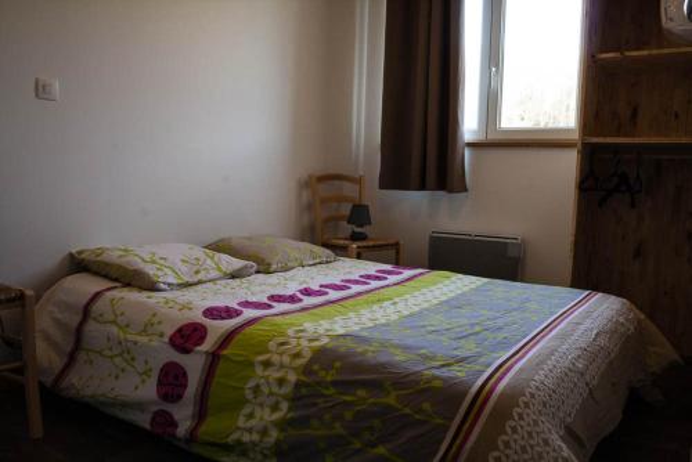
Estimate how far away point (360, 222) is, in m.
3.587
